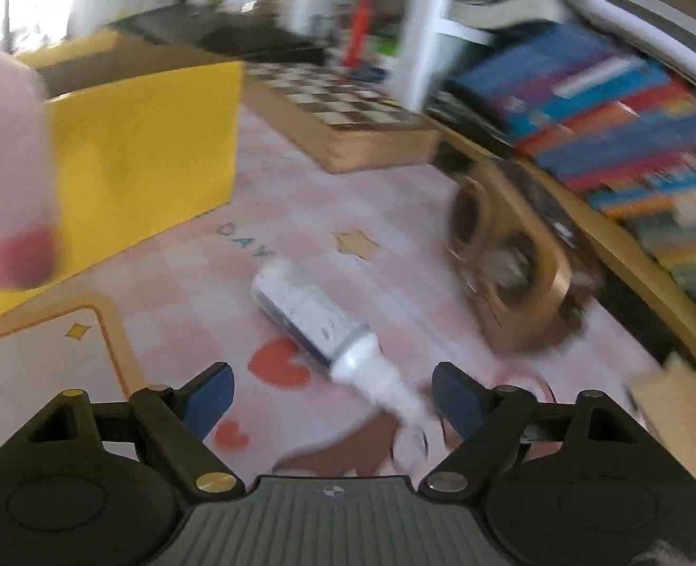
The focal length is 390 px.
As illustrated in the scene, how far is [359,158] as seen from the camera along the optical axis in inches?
14.95

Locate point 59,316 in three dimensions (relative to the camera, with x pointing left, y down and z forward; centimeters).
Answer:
(17.3, 2.1, 19.0)

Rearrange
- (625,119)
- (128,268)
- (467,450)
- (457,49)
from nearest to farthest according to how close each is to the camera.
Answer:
(467,450)
(128,268)
(625,119)
(457,49)

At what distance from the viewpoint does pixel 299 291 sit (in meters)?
0.21

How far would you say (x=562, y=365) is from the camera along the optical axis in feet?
0.81

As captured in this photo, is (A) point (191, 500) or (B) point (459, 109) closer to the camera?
(A) point (191, 500)

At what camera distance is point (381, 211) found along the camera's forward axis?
341 millimetres

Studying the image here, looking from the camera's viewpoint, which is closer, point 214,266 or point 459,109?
point 214,266

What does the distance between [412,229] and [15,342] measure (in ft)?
1.01

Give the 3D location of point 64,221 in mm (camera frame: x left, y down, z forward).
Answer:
(169, -36, 190)

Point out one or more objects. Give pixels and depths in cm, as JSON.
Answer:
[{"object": "bottle", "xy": [314, 320], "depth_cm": 19.8}]

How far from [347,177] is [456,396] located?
0.30 m

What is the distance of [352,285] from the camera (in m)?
0.27

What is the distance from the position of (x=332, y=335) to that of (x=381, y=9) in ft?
2.62

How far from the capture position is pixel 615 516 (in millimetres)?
42

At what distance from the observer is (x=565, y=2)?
0.997 ft

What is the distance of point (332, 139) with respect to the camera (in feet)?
1.16

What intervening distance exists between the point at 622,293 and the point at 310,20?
2.488 feet
